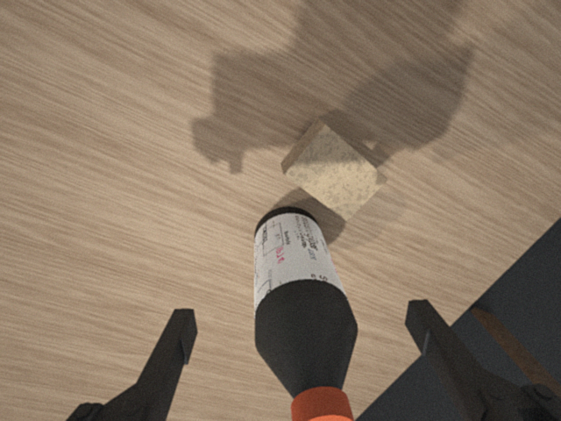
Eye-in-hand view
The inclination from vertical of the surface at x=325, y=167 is 90°.
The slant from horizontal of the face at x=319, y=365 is 60°.
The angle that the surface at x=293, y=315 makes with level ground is 60°.
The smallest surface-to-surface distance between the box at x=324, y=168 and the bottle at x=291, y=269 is 0.022 meters.
